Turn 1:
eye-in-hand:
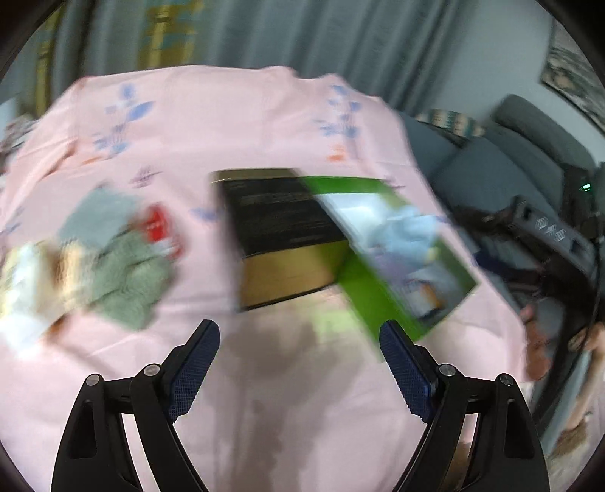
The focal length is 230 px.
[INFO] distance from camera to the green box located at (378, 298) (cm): 23.6
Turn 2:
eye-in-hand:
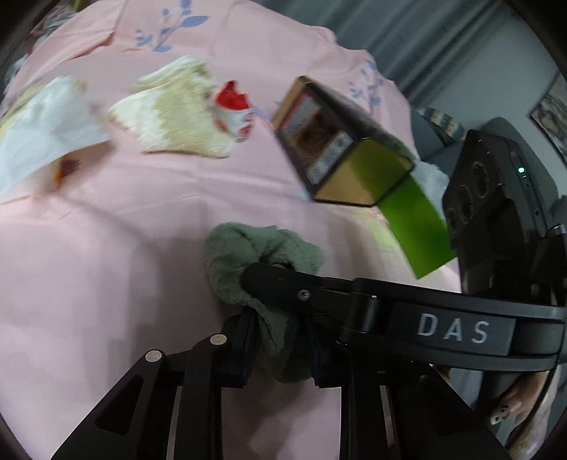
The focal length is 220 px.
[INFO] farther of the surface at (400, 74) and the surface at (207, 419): surface at (400, 74)
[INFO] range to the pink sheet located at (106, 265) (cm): 9.8
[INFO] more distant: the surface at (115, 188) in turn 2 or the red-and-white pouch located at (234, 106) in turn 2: red-and-white pouch located at (234, 106) in turn 2
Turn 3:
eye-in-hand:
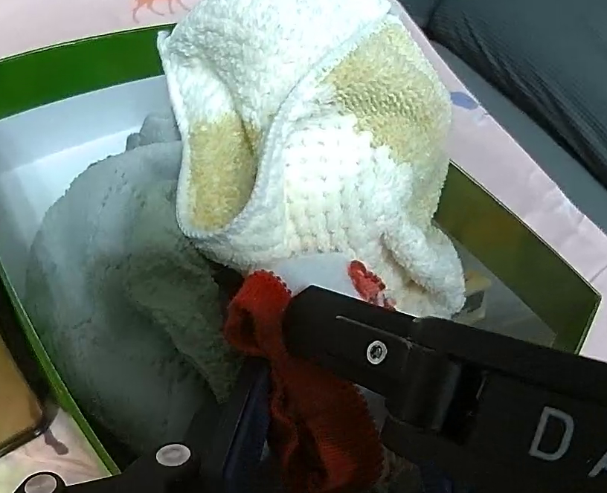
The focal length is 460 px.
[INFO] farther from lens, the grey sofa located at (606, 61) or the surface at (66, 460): grey sofa located at (606, 61)
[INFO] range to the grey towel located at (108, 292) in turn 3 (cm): 12.8
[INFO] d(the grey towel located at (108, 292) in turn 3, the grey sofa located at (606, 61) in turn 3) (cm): 65.5
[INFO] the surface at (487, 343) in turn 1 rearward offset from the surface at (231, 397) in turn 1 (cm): 11.2
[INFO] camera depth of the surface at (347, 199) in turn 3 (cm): 13.4
